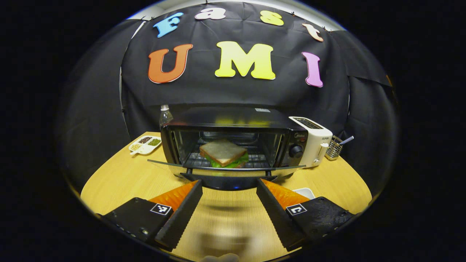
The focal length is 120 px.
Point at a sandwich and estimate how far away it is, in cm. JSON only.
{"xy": [225, 155], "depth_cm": 30.1}
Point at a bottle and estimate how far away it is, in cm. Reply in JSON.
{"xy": [165, 115], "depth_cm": 36.5}
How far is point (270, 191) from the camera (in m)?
0.107
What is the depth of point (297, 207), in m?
0.062
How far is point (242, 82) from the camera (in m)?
0.572
